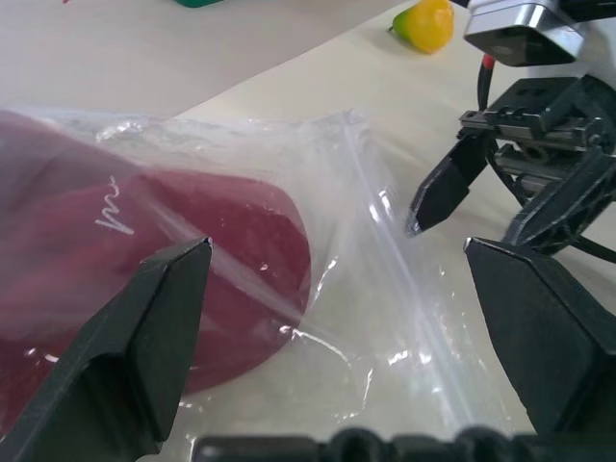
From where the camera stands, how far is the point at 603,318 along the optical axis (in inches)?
2.54

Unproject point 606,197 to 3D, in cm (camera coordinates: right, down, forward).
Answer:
(12.1, -1.4, 15.1)

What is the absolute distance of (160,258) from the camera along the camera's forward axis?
0.081m

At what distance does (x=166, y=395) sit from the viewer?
0.232 feet

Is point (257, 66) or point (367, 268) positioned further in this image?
point (257, 66)

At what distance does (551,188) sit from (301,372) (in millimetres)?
144

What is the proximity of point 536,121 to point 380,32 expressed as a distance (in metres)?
0.336

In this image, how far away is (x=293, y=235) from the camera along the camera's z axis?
0.707 feet

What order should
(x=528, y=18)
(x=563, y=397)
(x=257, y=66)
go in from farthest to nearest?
(x=257, y=66)
(x=528, y=18)
(x=563, y=397)

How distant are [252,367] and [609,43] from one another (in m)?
0.218

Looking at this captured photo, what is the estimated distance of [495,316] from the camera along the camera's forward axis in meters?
0.090

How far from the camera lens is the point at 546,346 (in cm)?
7.1

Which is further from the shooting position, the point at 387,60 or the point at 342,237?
the point at 387,60

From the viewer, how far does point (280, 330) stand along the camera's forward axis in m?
0.202

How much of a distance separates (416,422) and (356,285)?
8.1 centimetres

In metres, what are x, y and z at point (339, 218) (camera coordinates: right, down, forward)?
(0.022, -0.010, 0.261)

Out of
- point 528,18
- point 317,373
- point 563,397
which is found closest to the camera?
point 563,397

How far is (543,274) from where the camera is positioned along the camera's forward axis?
0.244 ft

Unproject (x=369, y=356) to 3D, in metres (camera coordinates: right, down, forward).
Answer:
(0.034, 0.069, 0.208)

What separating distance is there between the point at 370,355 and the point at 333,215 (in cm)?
9.7

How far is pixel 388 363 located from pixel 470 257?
0.124 m

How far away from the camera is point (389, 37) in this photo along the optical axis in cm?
44.5

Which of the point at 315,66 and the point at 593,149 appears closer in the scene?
the point at 593,149
